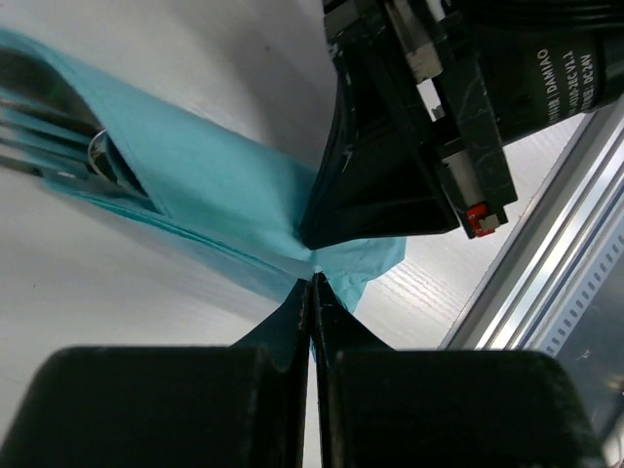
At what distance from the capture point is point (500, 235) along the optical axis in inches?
11.50

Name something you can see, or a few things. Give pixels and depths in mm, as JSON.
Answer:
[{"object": "silver utensils", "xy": [54, 141], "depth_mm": 145}]

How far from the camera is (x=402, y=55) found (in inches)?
4.08

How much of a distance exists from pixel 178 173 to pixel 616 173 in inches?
14.52

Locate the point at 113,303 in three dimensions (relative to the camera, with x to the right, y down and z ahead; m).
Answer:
(-0.092, 0.030, 0.173)

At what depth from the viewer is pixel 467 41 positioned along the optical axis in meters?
0.10

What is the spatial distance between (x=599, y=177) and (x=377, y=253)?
233 millimetres

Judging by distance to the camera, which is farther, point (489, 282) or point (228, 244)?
point (489, 282)

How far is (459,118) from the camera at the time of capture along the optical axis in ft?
0.37

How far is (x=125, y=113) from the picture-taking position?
5.63 inches

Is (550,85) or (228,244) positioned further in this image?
(228,244)

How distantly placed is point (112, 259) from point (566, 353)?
1.407 ft

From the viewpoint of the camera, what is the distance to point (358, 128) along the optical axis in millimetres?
130

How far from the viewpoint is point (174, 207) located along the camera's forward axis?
0.16m

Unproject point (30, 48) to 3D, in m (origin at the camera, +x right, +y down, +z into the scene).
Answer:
(-0.101, -0.069, 0.135)

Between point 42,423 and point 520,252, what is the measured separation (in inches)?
13.86

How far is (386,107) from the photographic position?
0.12 meters

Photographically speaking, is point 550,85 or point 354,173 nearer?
point 550,85
